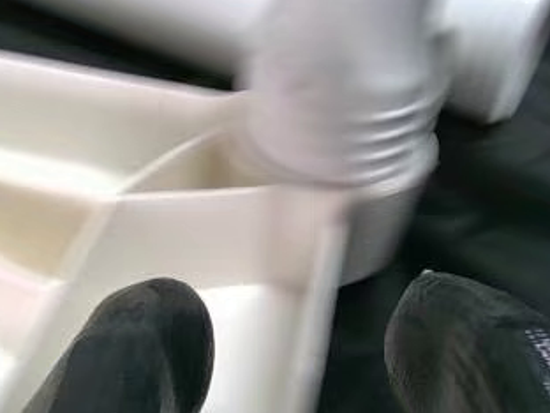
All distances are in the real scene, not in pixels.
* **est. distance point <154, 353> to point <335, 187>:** 13 cm
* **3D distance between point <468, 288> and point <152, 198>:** 11 cm
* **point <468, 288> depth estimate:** 9 cm
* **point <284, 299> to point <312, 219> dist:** 2 cm
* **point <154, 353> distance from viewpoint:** 7 cm
